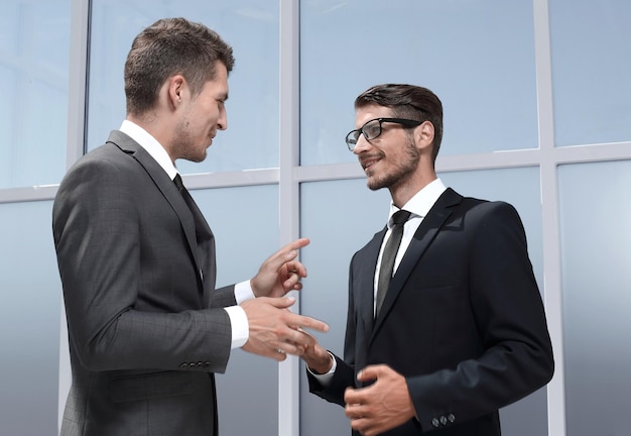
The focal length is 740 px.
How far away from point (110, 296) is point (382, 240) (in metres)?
0.99

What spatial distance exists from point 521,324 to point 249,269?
90.4 inches

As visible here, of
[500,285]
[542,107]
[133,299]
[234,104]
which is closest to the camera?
[133,299]

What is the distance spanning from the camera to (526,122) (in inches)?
136

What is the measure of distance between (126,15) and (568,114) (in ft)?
8.45

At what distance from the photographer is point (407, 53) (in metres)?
3.72

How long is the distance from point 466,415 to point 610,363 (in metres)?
1.78

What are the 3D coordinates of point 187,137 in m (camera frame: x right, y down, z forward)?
(-0.29, -0.18, 1.68)

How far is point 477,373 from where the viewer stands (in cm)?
168

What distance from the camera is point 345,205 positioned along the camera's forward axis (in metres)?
3.71

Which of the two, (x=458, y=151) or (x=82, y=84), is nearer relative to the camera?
(x=458, y=151)

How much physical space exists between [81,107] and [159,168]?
295cm

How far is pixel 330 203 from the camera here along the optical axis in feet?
12.3

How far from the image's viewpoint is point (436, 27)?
3.69 meters

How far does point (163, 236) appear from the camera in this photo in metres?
1.50

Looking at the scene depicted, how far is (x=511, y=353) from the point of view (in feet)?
5.54

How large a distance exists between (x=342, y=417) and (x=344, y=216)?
0.98 metres

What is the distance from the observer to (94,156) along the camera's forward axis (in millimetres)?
1481

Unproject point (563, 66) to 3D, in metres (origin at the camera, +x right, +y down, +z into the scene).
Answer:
(1.14, -0.70, 3.41)

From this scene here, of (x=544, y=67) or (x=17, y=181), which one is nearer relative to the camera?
(x=544, y=67)

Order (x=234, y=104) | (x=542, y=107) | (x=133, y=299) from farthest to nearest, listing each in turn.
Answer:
1. (x=234, y=104)
2. (x=542, y=107)
3. (x=133, y=299)

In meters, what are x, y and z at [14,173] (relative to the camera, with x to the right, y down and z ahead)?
(-1.81, -0.27, 4.46)

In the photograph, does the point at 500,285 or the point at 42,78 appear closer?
the point at 500,285
